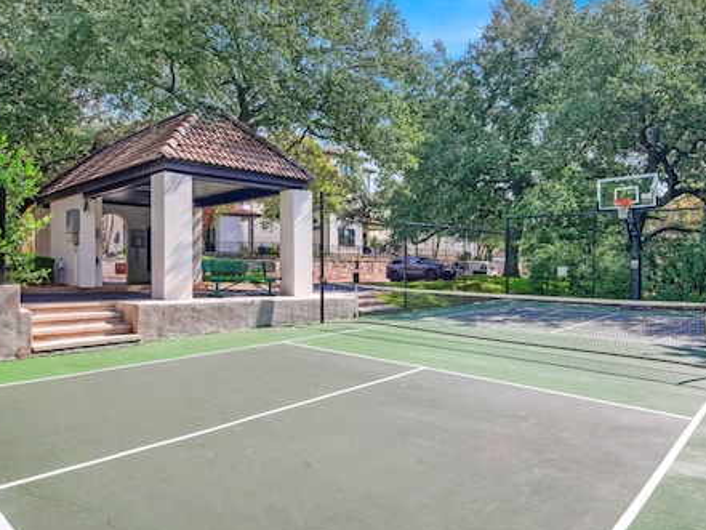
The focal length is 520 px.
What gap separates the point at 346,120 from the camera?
1692 centimetres

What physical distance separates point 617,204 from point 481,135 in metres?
8.47

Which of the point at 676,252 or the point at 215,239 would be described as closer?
the point at 676,252

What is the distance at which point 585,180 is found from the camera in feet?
64.4

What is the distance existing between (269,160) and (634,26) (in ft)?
48.2

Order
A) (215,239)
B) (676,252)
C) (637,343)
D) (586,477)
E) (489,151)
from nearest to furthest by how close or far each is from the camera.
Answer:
(586,477) < (637,343) < (676,252) < (489,151) < (215,239)

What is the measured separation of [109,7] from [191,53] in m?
2.31

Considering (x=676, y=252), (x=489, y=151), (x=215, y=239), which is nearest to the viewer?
(x=676, y=252)

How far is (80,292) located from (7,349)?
6.57 meters

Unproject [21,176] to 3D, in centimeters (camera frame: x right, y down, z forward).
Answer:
(-571, -153, 936)

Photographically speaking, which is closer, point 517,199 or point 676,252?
point 676,252

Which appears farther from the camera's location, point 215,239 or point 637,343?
point 215,239

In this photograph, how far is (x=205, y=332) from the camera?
11803 mm

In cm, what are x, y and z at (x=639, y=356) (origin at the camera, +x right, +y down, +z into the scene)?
(514, 164, 903)

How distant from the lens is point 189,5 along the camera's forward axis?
14.9 meters

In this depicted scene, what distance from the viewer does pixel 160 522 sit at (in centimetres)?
343

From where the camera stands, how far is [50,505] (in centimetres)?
372

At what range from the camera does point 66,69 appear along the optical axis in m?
17.3

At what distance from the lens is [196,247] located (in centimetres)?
1864

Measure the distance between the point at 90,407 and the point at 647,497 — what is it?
570 cm

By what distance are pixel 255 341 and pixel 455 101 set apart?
60.3 ft

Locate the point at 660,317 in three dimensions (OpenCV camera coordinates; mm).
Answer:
(9441, 1621, 15410)

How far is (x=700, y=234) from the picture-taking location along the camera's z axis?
56.3ft
